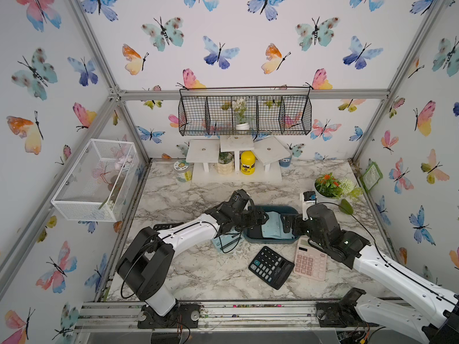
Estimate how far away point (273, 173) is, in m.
1.158
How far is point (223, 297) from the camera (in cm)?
80.0
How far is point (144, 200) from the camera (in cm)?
106.3
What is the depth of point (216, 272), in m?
0.851
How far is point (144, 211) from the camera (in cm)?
102.5
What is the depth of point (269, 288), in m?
0.809
